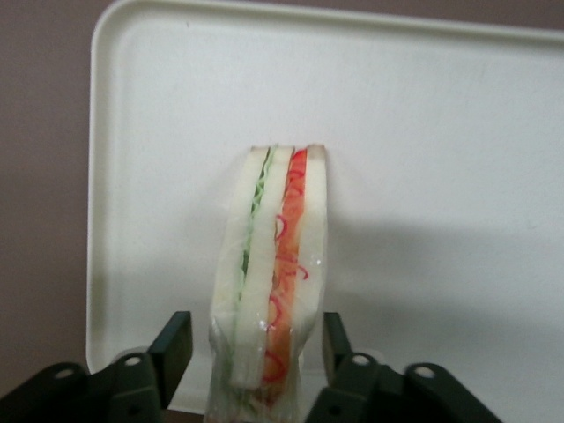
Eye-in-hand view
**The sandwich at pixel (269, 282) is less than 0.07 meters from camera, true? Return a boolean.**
false

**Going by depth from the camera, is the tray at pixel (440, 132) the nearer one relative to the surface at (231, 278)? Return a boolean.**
false

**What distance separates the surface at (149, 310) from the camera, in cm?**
Somewhere near 23.8 centimeters.

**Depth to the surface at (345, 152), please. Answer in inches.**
8.3 inches from the camera.

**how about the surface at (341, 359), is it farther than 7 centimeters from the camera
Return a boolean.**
true

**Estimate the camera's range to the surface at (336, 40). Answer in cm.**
20.2 centimeters from the camera.

